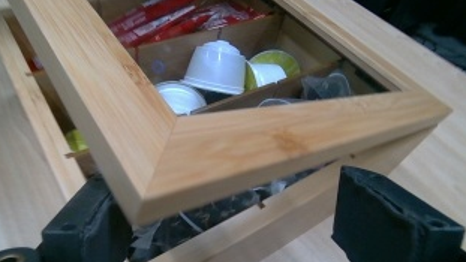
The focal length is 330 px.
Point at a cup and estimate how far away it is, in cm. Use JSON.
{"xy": [215, 74], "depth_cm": 22.8}
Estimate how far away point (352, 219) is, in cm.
8.8
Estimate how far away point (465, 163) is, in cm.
30.5
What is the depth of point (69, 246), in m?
0.065
